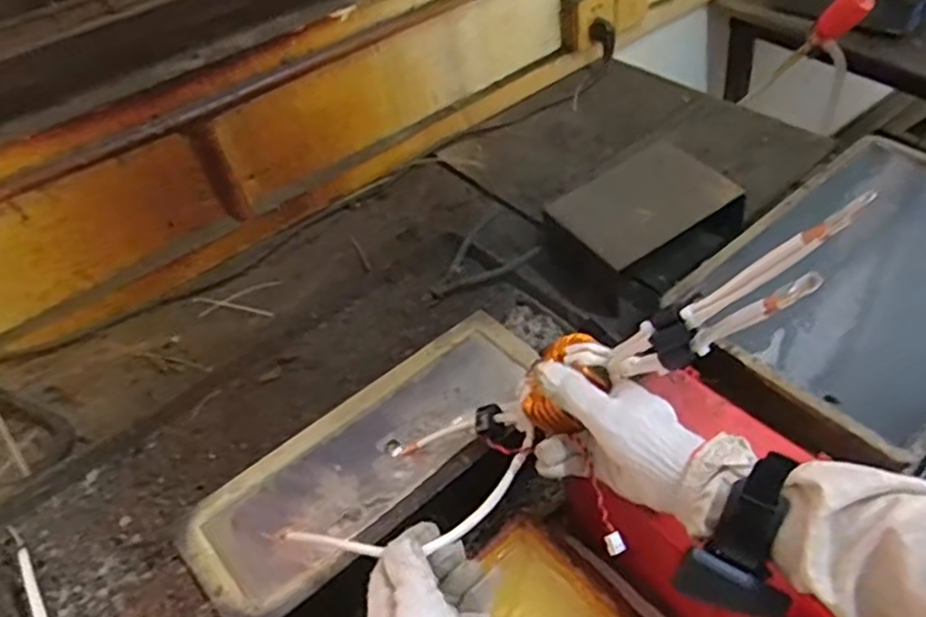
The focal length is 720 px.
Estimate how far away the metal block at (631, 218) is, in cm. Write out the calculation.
Edge pixels: (587, 271), (717, 170)
True size: about 20.6 cm
Size in the image = sqrt((717 - 587)^2 + (271 - 170)^2) = 165 px
Depth = focal length * true size / size in the image = 720 * 20.6 / 165 = 89.9 cm
